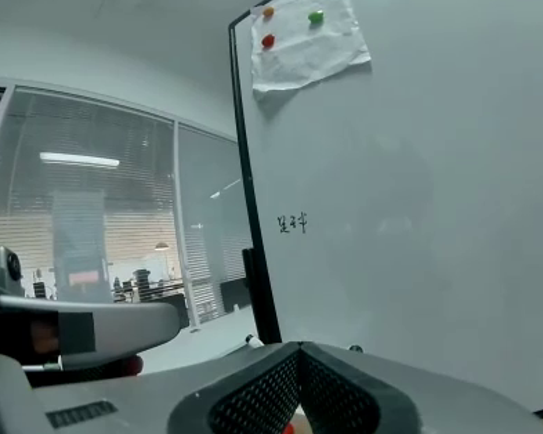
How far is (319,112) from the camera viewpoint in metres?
0.289

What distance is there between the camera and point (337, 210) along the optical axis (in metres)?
0.263

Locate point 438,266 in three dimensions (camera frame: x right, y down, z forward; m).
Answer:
(0.188, 0.051, 0.185)

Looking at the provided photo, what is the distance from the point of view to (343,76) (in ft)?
0.890

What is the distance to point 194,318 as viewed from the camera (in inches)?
52.98

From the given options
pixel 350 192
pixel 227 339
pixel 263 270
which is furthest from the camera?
pixel 227 339

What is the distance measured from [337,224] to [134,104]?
185.1 centimetres

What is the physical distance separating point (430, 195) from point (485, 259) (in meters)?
0.097

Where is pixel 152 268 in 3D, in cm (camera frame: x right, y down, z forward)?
(-80.9, 32.7, 130.9)

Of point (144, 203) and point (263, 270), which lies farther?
point (144, 203)

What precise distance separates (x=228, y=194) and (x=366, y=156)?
1762 millimetres

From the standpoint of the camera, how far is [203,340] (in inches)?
40.58

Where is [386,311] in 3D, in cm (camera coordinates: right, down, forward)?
(14.0, 11.5, 21.4)

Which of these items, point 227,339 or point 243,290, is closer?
point 227,339

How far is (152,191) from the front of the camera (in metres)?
1.445

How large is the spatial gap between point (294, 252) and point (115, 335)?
239 mm

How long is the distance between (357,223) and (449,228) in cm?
11.1

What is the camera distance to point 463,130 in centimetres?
17.8

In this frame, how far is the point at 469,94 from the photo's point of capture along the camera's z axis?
0.173 m

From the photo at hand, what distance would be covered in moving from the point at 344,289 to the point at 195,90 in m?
2.253

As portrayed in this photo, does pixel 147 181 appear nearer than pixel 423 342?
No

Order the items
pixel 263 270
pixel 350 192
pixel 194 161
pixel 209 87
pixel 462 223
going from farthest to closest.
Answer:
1. pixel 209 87
2. pixel 194 161
3. pixel 263 270
4. pixel 350 192
5. pixel 462 223

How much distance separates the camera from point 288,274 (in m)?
0.300
